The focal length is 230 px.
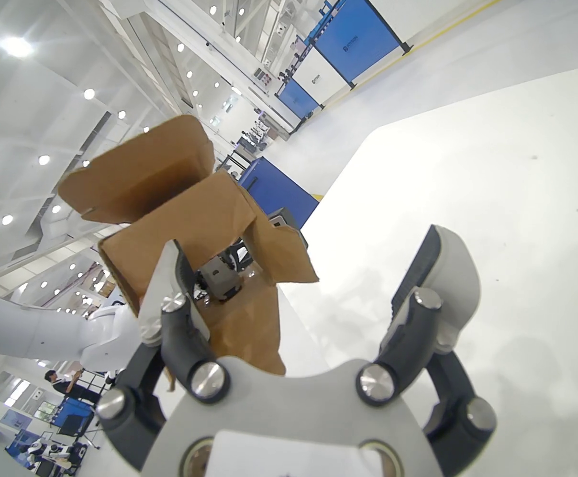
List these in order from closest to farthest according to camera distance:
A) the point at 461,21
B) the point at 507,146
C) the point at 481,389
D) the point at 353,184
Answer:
the point at 481,389
the point at 507,146
the point at 353,184
the point at 461,21

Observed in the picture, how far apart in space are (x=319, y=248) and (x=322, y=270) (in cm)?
8.1

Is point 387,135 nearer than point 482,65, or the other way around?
point 387,135

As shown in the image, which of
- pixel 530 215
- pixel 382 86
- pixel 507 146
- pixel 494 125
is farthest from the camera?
pixel 382 86

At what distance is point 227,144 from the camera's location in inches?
240.08

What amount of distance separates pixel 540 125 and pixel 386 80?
359.0cm

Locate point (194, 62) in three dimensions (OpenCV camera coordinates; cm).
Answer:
(-237.8, -444.6, 538.4)

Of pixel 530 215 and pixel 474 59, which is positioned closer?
pixel 530 215

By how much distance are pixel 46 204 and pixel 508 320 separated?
7167 millimetres

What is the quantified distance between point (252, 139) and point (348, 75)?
288.7cm

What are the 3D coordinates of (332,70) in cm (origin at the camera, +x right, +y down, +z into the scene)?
(88.8, -333.1, 427.2)

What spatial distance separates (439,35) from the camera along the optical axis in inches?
96.87

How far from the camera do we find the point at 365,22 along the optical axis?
308.1cm

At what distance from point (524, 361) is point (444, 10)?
3.865m

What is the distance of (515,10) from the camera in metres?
1.539

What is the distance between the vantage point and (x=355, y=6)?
9.700ft

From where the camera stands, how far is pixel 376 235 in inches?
17.87

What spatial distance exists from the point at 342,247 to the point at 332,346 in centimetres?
21.3

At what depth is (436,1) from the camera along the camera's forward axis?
2.297 m

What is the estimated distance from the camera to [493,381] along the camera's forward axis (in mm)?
209

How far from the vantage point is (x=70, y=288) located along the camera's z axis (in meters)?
5.672

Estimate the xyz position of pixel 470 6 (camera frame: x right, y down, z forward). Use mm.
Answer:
(2000, -2547, 2144)

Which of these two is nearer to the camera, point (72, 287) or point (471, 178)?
point (471, 178)
